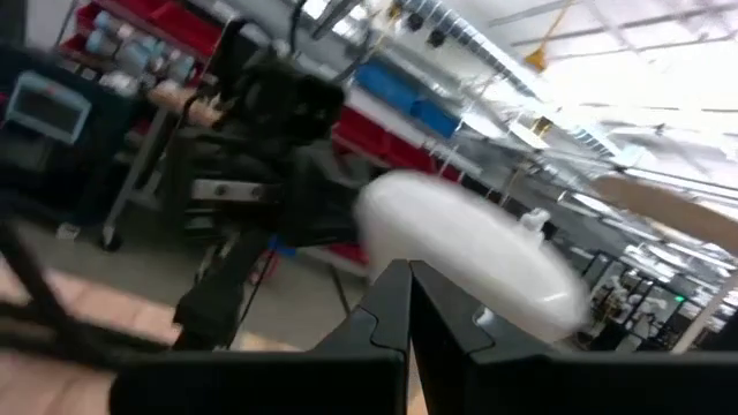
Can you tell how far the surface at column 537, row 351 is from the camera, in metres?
That's 0.058 metres.
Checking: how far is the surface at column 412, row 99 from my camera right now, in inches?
Roughly 121.2 inches.
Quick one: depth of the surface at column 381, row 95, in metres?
Around 3.052 metres.
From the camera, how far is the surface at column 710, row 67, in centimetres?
Approximately 267.4 centimetres.
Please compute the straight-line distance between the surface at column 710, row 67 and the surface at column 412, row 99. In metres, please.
Close to 2.163 metres.
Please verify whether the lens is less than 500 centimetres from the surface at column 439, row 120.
yes
